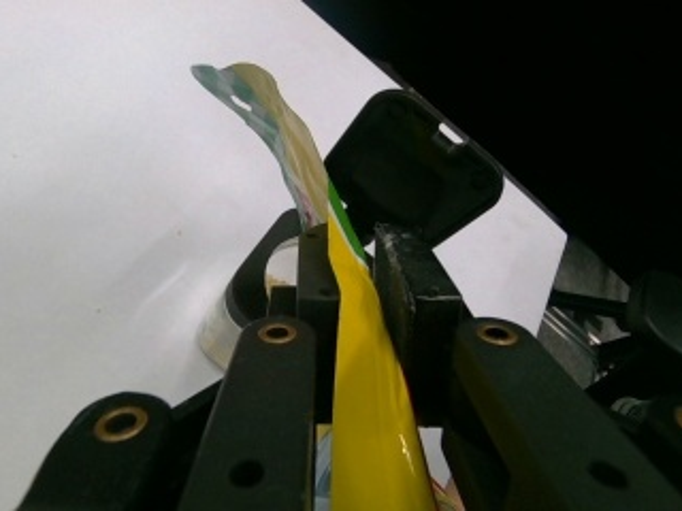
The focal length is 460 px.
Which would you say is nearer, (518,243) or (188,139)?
(188,139)

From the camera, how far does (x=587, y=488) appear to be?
0.049 metres

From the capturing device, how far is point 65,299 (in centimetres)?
24.6

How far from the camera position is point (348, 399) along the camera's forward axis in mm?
76

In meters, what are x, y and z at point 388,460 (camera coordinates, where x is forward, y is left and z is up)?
(0.068, -0.007, -0.030)

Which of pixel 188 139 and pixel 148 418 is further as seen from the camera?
pixel 188 139

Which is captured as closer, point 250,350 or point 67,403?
point 250,350

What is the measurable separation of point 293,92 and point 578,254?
1.407m

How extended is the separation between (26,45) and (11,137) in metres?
0.077

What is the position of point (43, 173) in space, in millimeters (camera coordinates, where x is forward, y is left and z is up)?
(268, 181, 50)

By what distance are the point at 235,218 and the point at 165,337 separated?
97mm

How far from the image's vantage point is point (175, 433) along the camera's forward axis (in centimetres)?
6.1

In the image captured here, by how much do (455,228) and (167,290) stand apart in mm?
171

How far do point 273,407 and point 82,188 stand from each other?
271mm

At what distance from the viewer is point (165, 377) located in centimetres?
25.4

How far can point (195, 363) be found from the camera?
265 millimetres

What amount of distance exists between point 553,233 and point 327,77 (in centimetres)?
27.2

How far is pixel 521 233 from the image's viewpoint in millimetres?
456

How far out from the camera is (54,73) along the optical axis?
29.9 centimetres

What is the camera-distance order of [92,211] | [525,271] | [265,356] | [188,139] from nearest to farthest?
1. [265,356]
2. [92,211]
3. [188,139]
4. [525,271]

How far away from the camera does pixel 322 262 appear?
0.100 metres

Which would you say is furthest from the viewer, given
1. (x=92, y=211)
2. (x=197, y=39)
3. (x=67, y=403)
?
(x=197, y=39)

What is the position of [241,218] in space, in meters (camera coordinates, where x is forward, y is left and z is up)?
(0.321, 0.070, 0.026)
